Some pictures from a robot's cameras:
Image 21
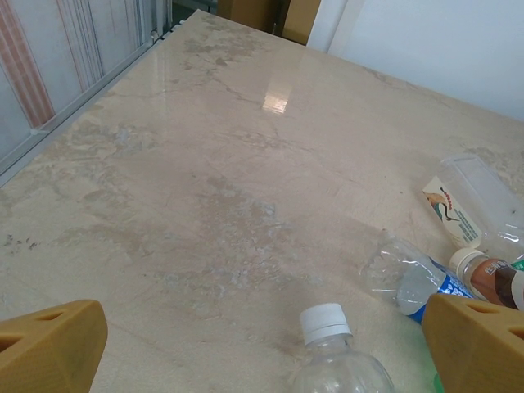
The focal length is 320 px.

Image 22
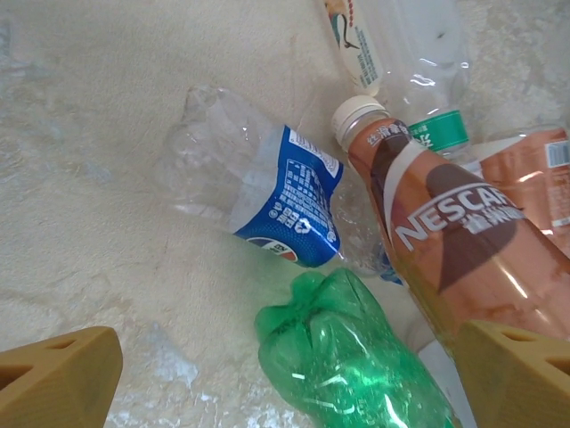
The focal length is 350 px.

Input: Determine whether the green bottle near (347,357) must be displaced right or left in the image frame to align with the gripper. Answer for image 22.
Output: left
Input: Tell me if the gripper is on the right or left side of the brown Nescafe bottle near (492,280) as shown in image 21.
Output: left
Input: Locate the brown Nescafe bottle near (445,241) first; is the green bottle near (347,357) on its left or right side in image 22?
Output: left
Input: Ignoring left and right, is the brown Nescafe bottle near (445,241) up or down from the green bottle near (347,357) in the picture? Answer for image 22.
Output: up
